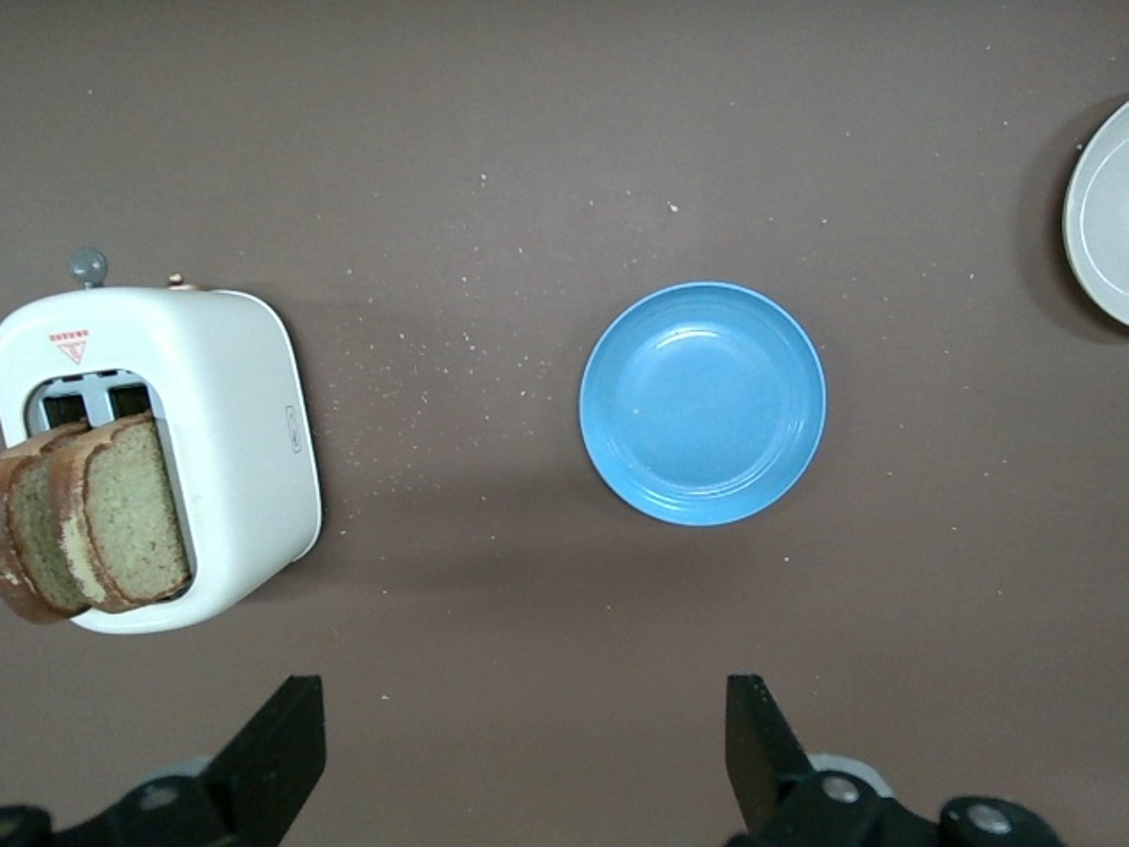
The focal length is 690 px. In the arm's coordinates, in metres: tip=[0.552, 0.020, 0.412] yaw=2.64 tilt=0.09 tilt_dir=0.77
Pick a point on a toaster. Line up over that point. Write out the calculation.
Toaster: at (99, 353)
Where the gripper would land: (571, 418)
Error right in the image ~ -0.281 m
Error up in the image ~ 0.069 m
Image right, in the arm's axes = (cos(yaw), sin(yaw)) = (cos(2.64), sin(2.64)) = (-0.877, 0.481)
Image up, in the arm's axes = (-sin(yaw), cos(yaw)) = (-0.481, -0.877)
Move = error right * image right + error up * image up = -0.281 * (-0.877, 0.481) + 0.069 * (-0.481, -0.877) = (0.213, -0.196) m
Target = tip + move = (0.552, 0.020) + (0.213, -0.196) = (0.765, -0.176) m
Distance to move = sqrt(0.213**2 + (-0.196)**2) = 0.289 m
Lined up before moving (within 0.02 m)? 0.289 >= 0.02, so no
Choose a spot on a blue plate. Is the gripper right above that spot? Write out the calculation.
Blue plate: at (702, 392)
Where the gripper would land: (571, 418)
Error right in the image ~ 0.109 m
Error up in the image ~ 0.021 m
Image right, in the arm's axes = (cos(yaw), sin(yaw)) = (cos(2.64), sin(2.64)) = (-0.877, 0.481)
Image up, in the arm's axes = (-sin(yaw), cos(yaw)) = (-0.481, -0.877)
Move = error right * image right + error up * image up = 0.109 * (-0.877, 0.481) + 0.021 * (-0.481, -0.877) = (-0.106, 0.034) m
Target = tip + move = (0.552, 0.020) + (-0.106, 0.034) = (0.446, 0.054) m
Distance to move = sqrt((-0.106)**2 + 0.034**2) = 0.111 m
Lined up (within 0.02 m)? 0.111 >= 0.02, so no
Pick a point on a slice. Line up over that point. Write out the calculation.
Slice: at (112, 498)
Where the gripper would land: (571, 418)
Error right in the image ~ -0.251 m
Error up in the image ~ -0.009 m
Image right, in the arm's axes = (cos(yaw), sin(yaw)) = (cos(2.64), sin(2.64)) = (-0.877, 0.481)
Image up, in the arm's axes = (-sin(yaw), cos(yaw)) = (-0.481, -0.877)
Move = error right * image right + error up * image up = -0.251 * (-0.877, 0.481) + (-0.009) * (-0.481, -0.877) = (0.224, -0.113) m
Target = tip + move = (0.552, 0.020) + (0.224, -0.113) = (0.776, -0.093) m
Distance to move = sqrt(0.224**2 + (-0.113)**2) = 0.251 m
Lined up before moving (within 0.02 m)? 0.251 >= 0.02, so no
